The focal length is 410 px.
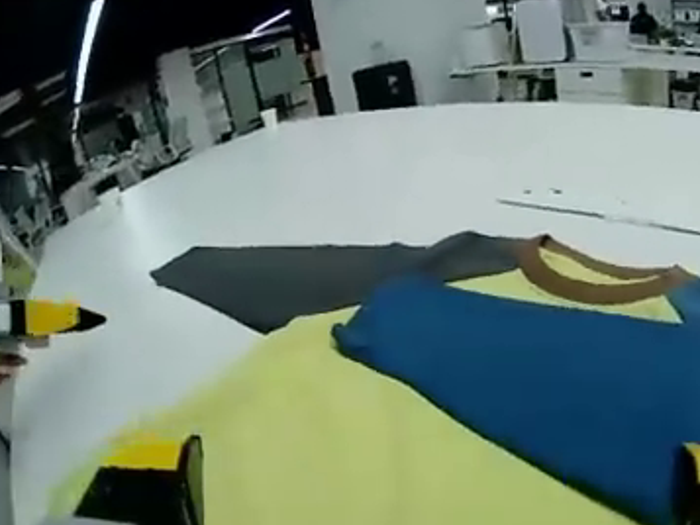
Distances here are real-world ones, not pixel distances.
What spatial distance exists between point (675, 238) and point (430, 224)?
0.795 ft

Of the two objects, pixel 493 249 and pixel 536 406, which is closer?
pixel 536 406

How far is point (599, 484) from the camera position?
0.13 metres

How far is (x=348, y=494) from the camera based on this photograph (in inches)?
6.94

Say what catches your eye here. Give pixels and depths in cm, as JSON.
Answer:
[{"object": "thin white strip", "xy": [626, 222], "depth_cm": 31.7}, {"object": "blue sleeve", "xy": [589, 361], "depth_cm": 19.5}, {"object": "brown collar", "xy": [577, 271], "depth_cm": 26.7}, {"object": "shirt sleeve", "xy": [295, 279], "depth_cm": 39.4}, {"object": "yellow garment", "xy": [410, 514], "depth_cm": 15.8}]

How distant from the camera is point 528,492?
0.483ft

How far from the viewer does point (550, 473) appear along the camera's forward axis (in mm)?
150

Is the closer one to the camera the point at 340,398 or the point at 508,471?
the point at 508,471

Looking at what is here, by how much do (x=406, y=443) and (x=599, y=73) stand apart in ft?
7.34

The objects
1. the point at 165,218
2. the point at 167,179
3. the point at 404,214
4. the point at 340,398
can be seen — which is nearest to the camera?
the point at 340,398

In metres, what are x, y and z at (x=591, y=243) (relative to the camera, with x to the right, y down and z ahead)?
(0.201, -0.015, 0.306)

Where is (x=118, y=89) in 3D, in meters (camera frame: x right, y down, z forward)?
(-3.415, -2.372, 4.884)

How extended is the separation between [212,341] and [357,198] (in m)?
0.29

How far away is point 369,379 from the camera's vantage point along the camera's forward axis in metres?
0.24

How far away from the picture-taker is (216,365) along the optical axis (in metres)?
0.30

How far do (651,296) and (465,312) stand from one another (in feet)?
0.42

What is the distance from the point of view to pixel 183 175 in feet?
4.06

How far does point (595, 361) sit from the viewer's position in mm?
192
